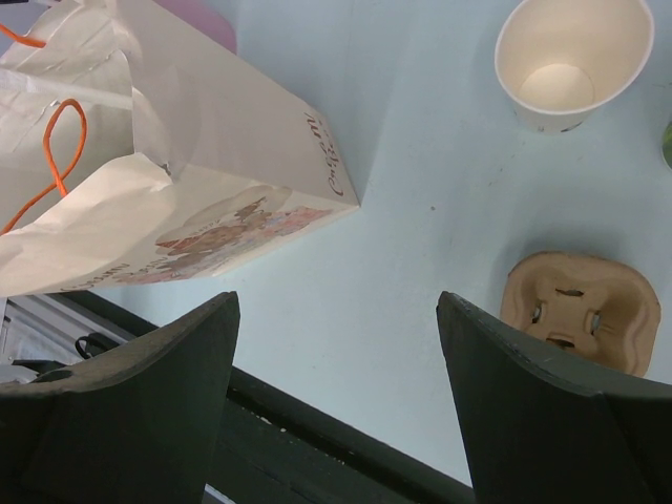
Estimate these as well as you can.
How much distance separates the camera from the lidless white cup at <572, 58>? From the lens, the lidless white cup at <572, 58> is about 338 millimetres away.
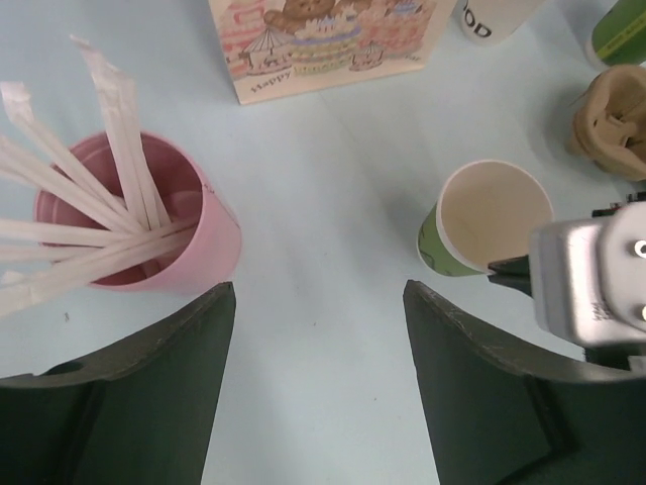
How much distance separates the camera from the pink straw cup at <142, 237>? From the lens, the pink straw cup at <142, 237> is about 289 millimetres away.
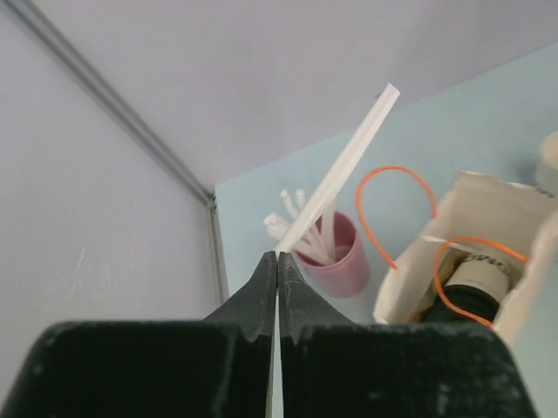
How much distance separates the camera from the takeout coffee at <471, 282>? From the lens, the takeout coffee at <471, 282> is about 464 millimetres away.
